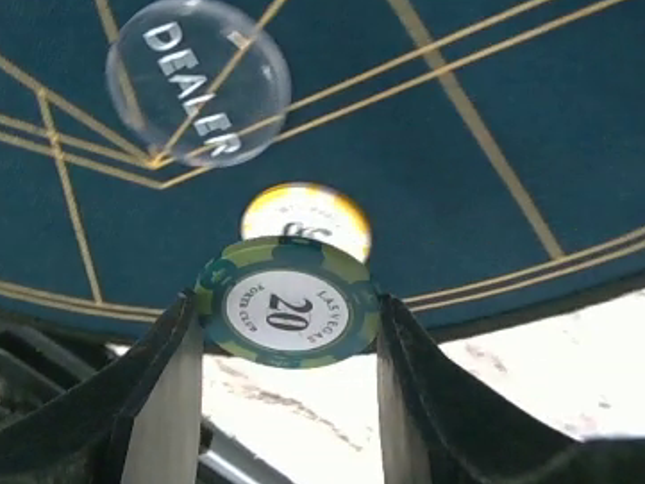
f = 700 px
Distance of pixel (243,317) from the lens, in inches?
Somewhere near 5.8 inches.
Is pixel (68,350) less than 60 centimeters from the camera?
Yes
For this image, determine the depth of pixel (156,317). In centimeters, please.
About 27.0 centimeters from the camera.
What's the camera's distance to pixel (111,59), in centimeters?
About 19.1 centimeters.
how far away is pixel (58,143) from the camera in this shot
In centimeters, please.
Close to 22.0 centimeters.
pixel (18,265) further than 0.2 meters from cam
Yes
